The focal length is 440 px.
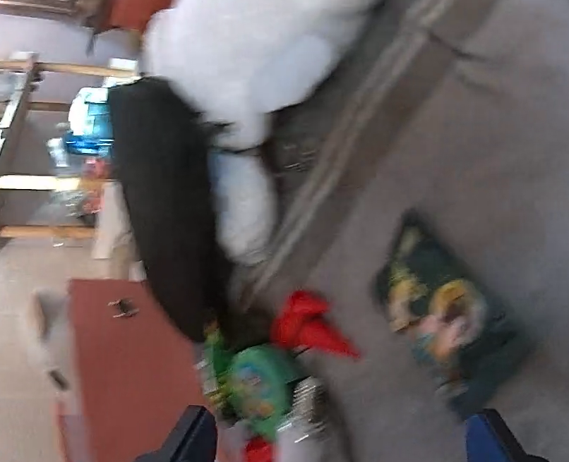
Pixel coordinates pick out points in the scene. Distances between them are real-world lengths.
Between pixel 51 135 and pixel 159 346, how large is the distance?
36.26 inches

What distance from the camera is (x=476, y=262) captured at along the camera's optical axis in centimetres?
15.9

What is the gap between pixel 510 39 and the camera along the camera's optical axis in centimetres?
14.7

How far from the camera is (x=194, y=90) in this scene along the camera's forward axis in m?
0.23

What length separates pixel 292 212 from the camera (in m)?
0.28

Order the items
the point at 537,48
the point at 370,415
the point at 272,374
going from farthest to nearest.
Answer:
1. the point at 272,374
2. the point at 370,415
3. the point at 537,48

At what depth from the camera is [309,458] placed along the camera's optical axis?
0.22 metres

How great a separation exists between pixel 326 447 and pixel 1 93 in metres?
1.08

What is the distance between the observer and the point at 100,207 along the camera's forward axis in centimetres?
82.4

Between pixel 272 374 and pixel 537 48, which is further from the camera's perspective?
pixel 272 374

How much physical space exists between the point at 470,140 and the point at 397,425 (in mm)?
135

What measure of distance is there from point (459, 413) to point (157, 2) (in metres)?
1.50

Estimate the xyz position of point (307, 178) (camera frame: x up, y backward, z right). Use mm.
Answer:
(33, -267, 14)

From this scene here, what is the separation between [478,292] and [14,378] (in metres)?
0.72

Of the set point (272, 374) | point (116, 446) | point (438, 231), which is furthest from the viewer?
point (116, 446)

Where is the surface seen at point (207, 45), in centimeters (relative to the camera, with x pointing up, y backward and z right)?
(9.9, -21.3, -4.2)

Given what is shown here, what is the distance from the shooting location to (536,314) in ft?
0.43

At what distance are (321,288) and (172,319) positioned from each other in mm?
163

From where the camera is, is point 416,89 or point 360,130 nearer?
point 416,89

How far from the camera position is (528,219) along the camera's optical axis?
13.9cm

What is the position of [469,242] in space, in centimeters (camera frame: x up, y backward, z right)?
(-0.3, -16.3, 7.3)

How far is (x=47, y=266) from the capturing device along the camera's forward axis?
784 millimetres

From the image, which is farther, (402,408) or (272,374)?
(272,374)
